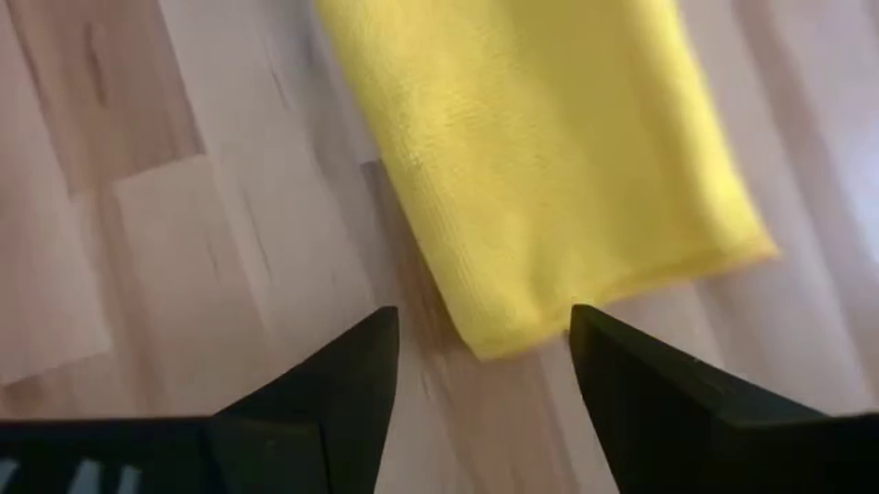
[request] For alignment with the yellow towel at (536, 102), is a rightward move of the end effector required? Return a boolean.
[reply] True
[request] How far does the hand need to go straight ahead to be even with the yellow towel at (536, 102)? Roughly is fine.
[reply] Around 47 millimetres
